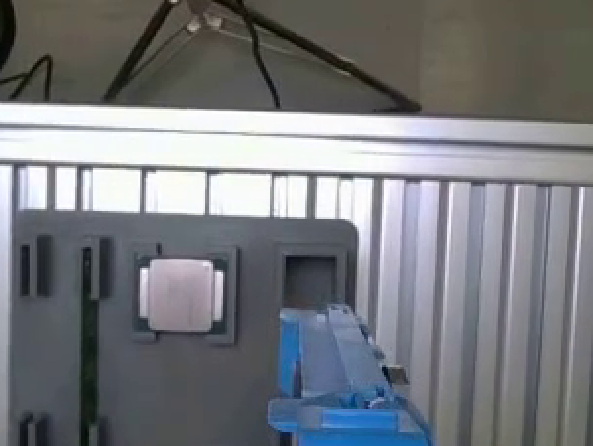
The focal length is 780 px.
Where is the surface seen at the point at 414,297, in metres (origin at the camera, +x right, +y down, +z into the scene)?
(0.071, 0.045, 0.473)

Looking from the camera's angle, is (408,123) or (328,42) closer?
(408,123)

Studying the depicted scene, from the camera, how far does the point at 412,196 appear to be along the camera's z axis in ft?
1.561

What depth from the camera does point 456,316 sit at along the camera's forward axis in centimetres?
47.4

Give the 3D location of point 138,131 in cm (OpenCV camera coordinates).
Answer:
(-9.5, -5.5, 47.2)

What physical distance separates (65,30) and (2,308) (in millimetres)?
925

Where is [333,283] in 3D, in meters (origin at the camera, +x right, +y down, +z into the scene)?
(0.022, 0.036, 0.464)

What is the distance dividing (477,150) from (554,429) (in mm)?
177

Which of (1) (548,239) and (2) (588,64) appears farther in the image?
(2) (588,64)

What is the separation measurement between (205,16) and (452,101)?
44.3 centimetres

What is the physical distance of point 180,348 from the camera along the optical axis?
0.464 meters

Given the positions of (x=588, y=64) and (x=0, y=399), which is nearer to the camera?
(x=0, y=399)

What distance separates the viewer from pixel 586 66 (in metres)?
1.310

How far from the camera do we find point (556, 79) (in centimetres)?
130.9

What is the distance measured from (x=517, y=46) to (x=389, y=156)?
923mm

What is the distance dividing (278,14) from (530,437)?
3.159ft

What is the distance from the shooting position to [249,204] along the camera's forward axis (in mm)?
472

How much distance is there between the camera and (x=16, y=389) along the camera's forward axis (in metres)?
0.463

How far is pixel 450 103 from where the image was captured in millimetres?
1306

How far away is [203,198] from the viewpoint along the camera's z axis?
0.472 metres

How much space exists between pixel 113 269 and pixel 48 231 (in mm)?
45
